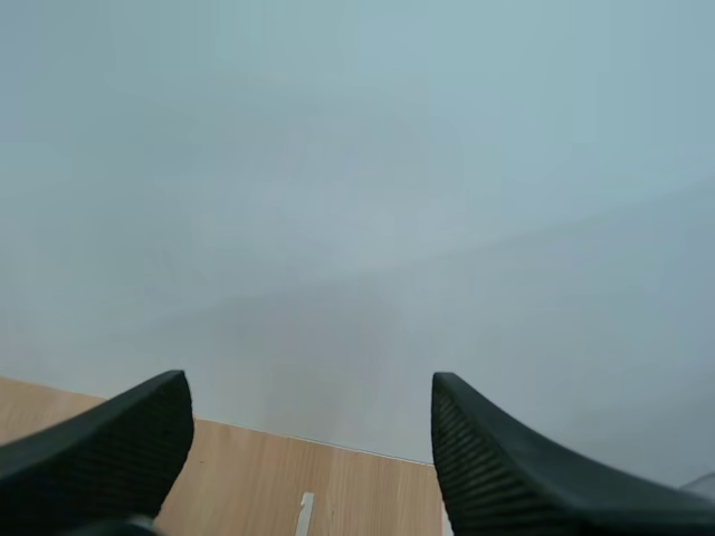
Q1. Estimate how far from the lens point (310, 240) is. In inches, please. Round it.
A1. I'd say 12 inches.

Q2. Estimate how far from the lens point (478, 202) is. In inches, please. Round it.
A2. I'd say 10 inches.

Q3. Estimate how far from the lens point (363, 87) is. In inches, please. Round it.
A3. I'd say 8 inches.

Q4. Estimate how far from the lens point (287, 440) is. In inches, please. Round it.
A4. I'd say 21 inches.

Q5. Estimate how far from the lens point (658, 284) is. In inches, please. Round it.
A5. I'd say 11 inches.

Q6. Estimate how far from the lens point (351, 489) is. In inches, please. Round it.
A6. I'd say 20 inches.

